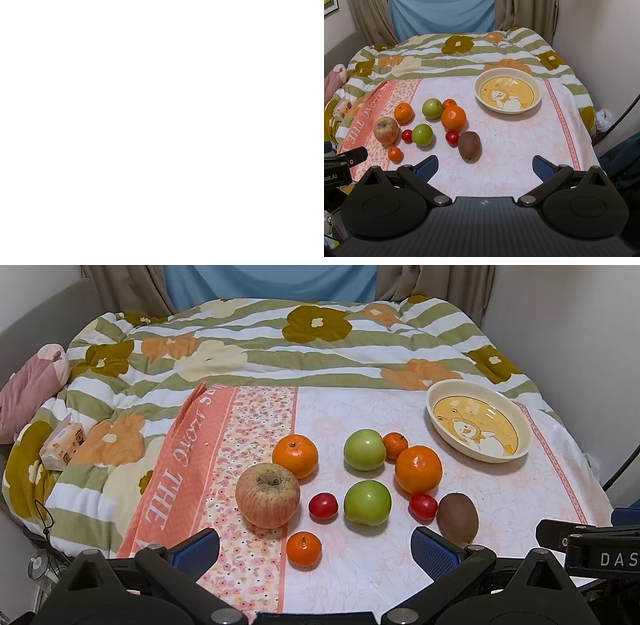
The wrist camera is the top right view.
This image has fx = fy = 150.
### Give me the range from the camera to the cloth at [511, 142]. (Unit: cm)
33.8

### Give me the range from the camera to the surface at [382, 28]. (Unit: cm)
103.5

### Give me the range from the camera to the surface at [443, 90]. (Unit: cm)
45.3

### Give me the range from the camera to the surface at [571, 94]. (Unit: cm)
39.9

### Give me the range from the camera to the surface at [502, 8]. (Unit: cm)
103.5

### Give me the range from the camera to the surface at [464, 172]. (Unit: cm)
29.4

